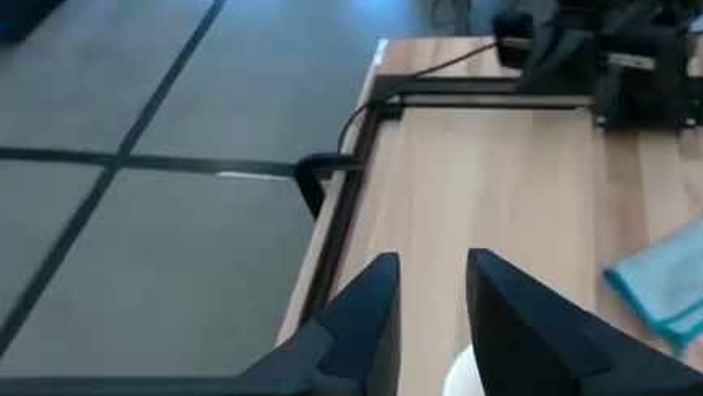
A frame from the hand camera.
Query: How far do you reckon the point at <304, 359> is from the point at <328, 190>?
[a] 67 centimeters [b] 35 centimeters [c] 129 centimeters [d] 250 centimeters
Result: [a]
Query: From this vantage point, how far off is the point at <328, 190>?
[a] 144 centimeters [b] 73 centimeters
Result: [b]
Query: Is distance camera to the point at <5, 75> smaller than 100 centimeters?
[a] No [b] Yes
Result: [a]
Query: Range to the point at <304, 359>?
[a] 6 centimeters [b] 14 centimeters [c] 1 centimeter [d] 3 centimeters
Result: [a]
